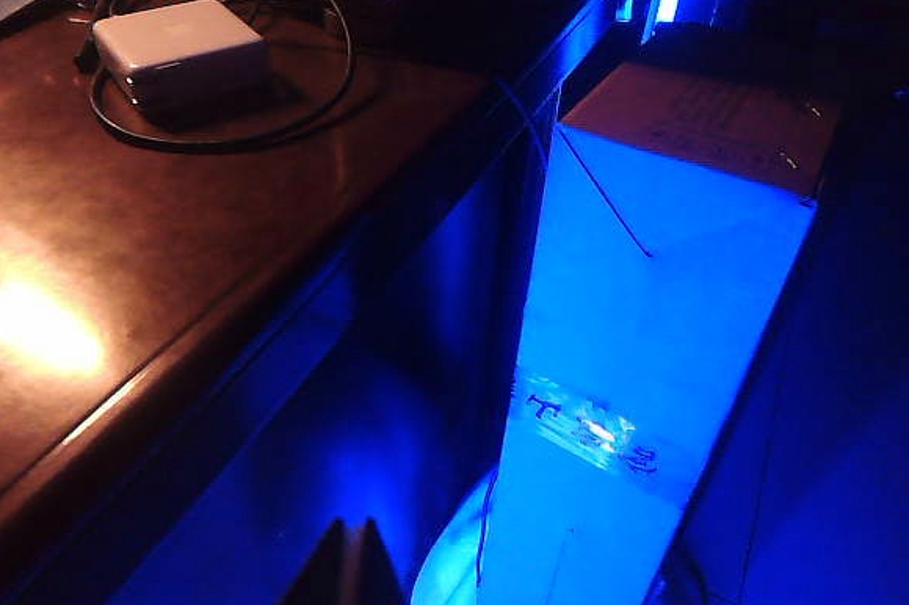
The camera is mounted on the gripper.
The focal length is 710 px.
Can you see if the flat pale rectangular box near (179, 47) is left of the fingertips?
yes
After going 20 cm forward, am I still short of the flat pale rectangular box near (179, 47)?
yes
